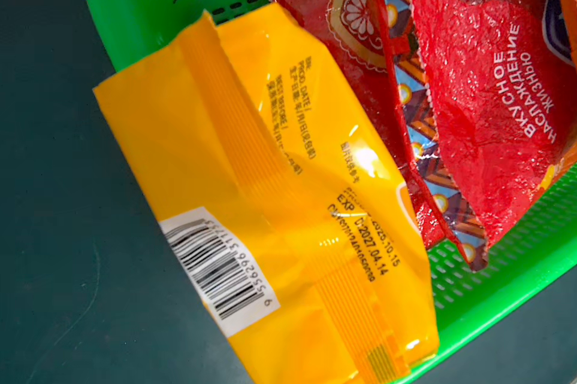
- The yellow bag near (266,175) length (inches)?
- 4.8 inches
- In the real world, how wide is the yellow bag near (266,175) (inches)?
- 3.0 inches
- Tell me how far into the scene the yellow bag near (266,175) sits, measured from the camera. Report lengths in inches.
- 4.8 inches
